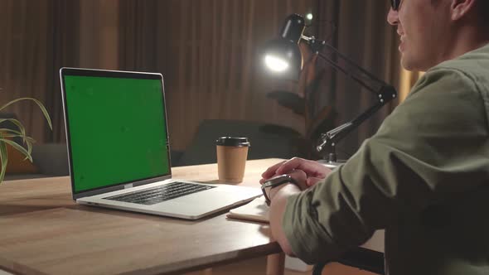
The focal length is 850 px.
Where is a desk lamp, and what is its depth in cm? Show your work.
Position in the image: (293, 64)
Endpoints: (282, 27), (361, 122)
Span in the image = sqrt((361 - 282)**2 + (122 - 27)**2) = 124 px
Actual span ~ 31.4 cm
Distance = focal length * actual span / span in the image = 850 * 31.4 / 124 = 215.2 cm
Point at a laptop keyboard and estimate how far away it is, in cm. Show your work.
Position in the image: (160, 193)
Endpoints: (104, 198), (215, 186)
Span in the image = sqrt((215 - 104)**2 + (198 - 186)**2) = 112 px
Actual span ~ 21.9 cm
Distance = focal length * actual span / span in the image = 850 * 21.9 / 112 = 166.2 cm
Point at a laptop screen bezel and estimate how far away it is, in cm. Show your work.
Position in the image: (68, 137)
Endpoints: (103, 70), (118, 188)
Span in the image = sqrt((118 - 103)**2 + (188 - 70)**2) = 119 px
Actual span ~ 22.7 cm
Distance = focal length * actual span / span in the image = 850 * 22.7 / 119 = 162.1 cm
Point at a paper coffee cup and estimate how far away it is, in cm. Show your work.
Position in the image: (231, 158)
Endpoints: (230, 182), (233, 137)
Span in the image = sqrt((233 - 230)**2 + (182 - 137)**2) = 45 px
Actual span ~ 10.1 cm
Distance = focal length * actual span / span in the image = 850 * 10.1 / 45 = 190.8 cm
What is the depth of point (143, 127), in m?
1.775
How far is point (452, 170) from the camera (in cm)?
117.6
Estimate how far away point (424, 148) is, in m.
1.179
